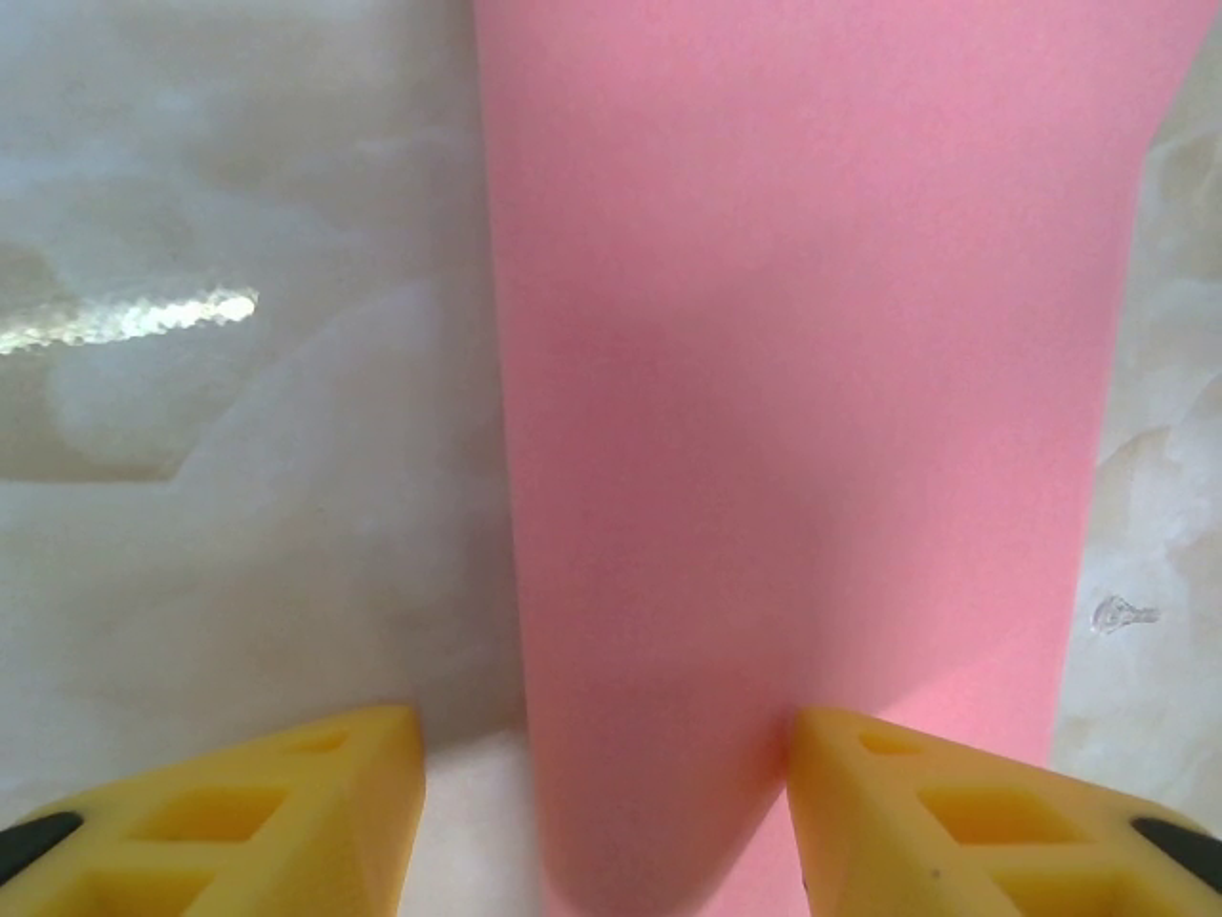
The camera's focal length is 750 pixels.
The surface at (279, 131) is 0.0in above the tabletop.
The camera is 3.2in above the tabletop.
